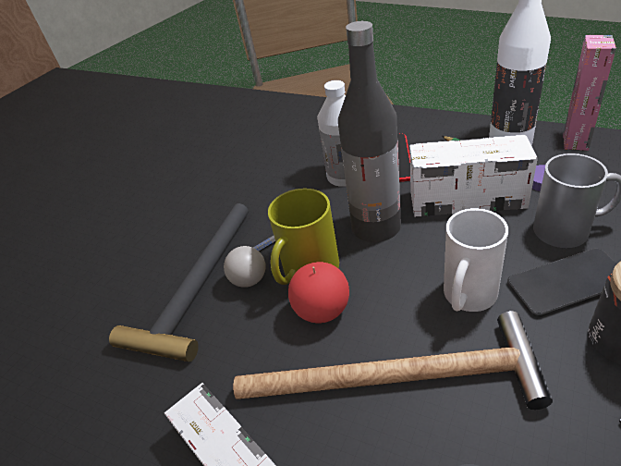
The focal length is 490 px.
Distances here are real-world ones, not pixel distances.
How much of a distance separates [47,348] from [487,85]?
2466mm

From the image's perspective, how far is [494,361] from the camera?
0.521 m

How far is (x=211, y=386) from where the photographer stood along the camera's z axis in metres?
0.586

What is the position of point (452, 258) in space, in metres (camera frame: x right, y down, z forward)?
(0.166, 0.030, 0.564)

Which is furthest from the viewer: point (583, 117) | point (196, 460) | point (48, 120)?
point (48, 120)

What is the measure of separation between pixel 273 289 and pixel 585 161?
457 mm

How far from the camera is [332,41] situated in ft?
5.934

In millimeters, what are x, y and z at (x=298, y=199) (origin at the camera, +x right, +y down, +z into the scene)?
(-15, -46, 673)

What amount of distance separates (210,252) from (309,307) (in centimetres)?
20.7

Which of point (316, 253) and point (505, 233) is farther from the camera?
point (316, 253)

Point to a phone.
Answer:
(563,282)

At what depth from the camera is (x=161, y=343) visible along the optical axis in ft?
2.011

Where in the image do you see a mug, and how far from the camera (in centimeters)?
(570, 202), 60.3 centimeters

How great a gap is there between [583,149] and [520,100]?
0.152 m

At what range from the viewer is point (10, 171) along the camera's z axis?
103.3 centimetres

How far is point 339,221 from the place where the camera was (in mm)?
768

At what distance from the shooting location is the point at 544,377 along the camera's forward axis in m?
0.521

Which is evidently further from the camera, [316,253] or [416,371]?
[316,253]

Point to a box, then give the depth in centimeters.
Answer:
(471, 175), 68.8 centimeters

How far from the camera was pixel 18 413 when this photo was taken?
603mm
